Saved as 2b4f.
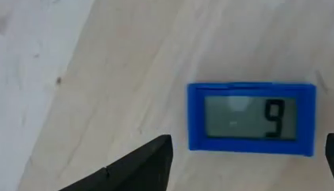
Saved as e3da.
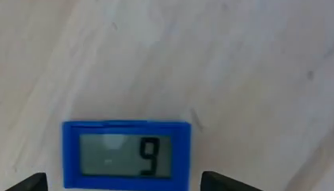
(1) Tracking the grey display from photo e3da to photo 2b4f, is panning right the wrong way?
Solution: no
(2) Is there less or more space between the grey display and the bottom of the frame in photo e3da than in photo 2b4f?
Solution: less
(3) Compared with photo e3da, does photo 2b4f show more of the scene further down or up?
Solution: down
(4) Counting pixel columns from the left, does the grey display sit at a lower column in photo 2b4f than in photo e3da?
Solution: no
